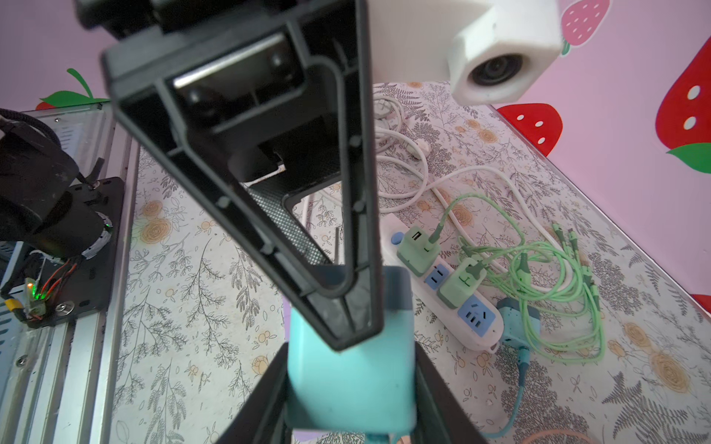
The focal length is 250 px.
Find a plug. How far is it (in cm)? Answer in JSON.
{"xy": [418, 253], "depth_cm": 28.3}
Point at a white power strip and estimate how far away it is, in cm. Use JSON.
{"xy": [472, 341], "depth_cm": 27.8}
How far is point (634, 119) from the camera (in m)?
0.39
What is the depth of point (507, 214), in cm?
41.1
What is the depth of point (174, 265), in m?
0.33
